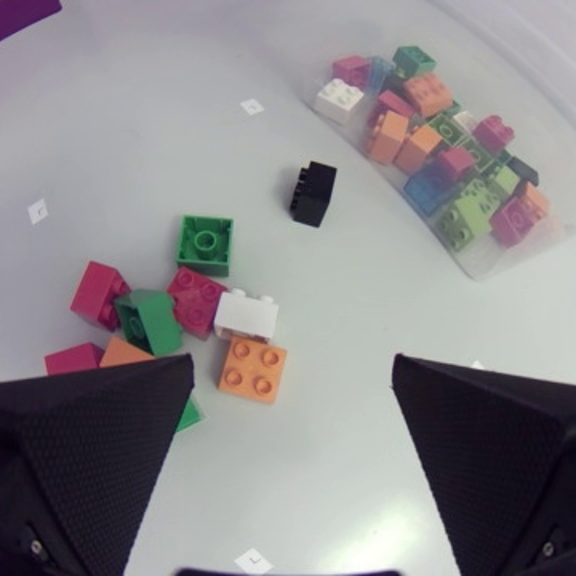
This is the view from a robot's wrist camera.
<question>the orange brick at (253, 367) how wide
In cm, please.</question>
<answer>approx. 3.0 centimetres</answer>
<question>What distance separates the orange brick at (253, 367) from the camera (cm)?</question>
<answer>approx. 19.1 centimetres</answer>
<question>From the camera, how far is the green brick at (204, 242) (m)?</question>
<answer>approx. 0.223 metres</answer>
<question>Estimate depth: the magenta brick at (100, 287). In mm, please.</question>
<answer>approx. 182 millimetres</answer>
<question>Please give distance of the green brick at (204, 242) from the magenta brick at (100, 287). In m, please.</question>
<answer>approx. 0.071 metres</answer>
